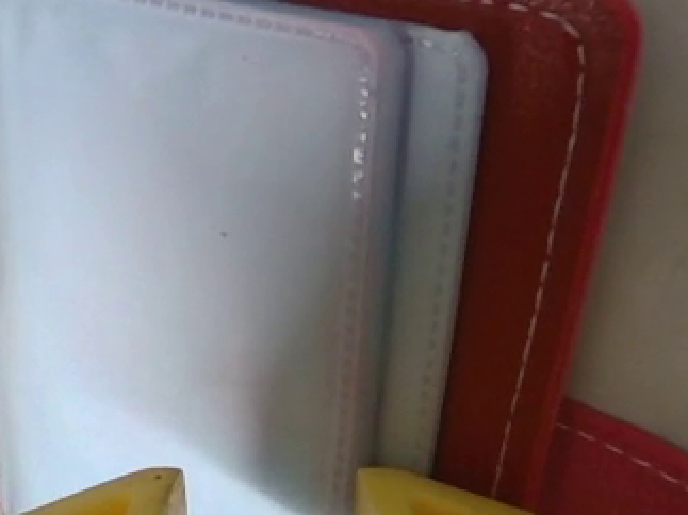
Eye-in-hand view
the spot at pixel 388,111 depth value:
7.7 cm
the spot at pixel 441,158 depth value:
7.8 cm
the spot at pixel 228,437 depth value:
10.3 cm
